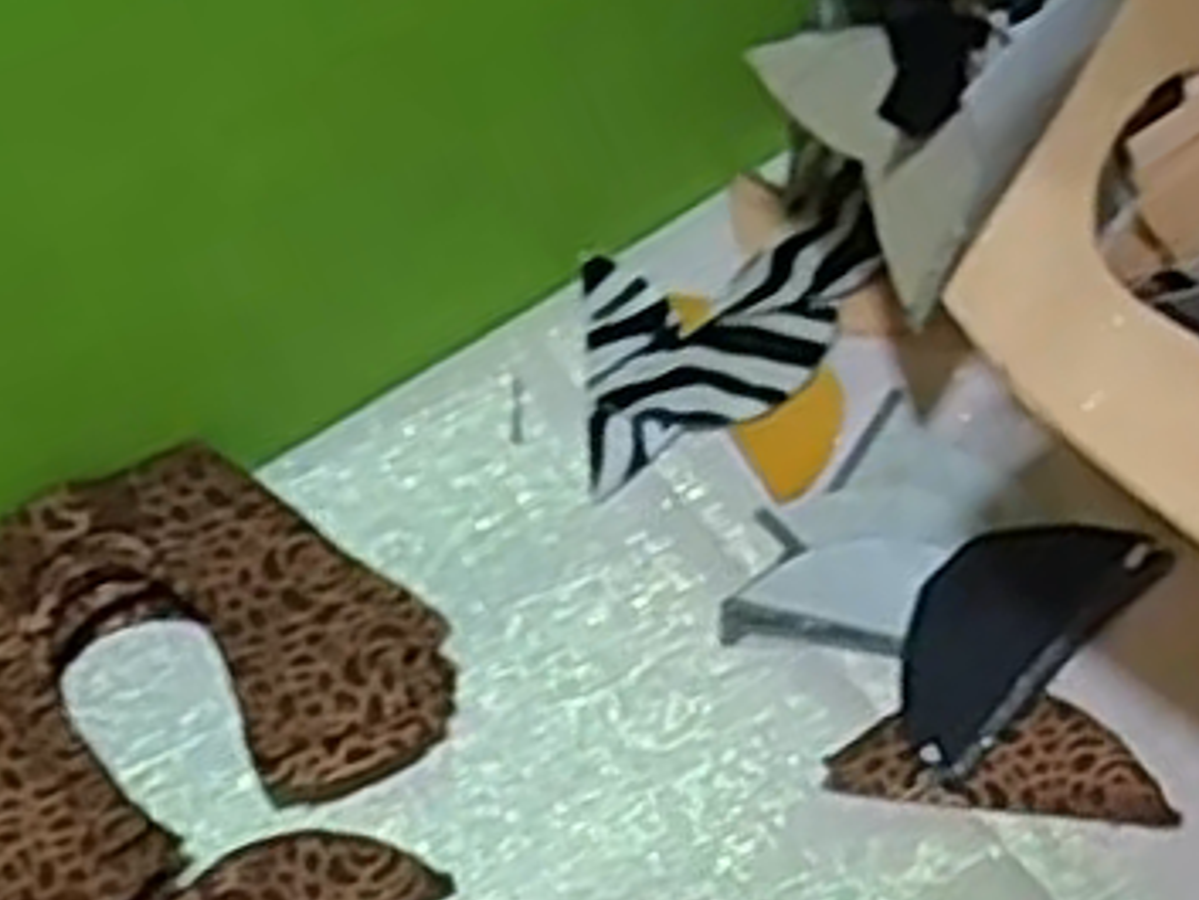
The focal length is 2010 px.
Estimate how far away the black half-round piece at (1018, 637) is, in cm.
66.7
